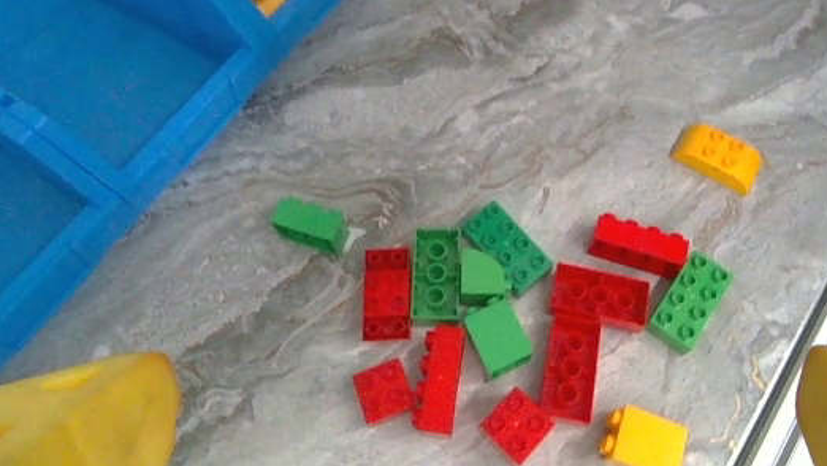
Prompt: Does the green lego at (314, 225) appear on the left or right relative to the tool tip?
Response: Left, as far as I can tell.

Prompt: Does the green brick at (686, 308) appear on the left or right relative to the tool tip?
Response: Right, as far as I can tell.

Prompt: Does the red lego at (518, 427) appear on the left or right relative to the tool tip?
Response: Right, as far as I can tell.

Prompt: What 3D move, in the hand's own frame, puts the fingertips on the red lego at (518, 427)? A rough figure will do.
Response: Measured from the fingertips in the end effector's frame, the red lego at (518, 427) lies 2 cm to the right, 23 cm down and 19 cm forward.

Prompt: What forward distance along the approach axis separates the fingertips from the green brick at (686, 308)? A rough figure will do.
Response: 26 cm more.

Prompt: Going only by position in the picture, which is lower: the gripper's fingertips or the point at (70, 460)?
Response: The point at (70, 460) is lower in the picture.

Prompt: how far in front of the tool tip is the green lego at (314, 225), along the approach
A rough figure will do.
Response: Looks like 29 cm.

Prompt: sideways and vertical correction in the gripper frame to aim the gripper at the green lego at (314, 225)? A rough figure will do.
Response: Aligning the claw with the green lego at (314, 225) in the gripper's frame takes 12 cm to the left and 16 cm down.

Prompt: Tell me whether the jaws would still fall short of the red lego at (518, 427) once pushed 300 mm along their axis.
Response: No

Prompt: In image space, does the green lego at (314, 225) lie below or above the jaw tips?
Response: The green lego at (314, 225) appears above the jaw tips in the image.

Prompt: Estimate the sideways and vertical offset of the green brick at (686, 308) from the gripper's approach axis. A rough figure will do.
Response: Move 14 cm to the right and 20 cm down.

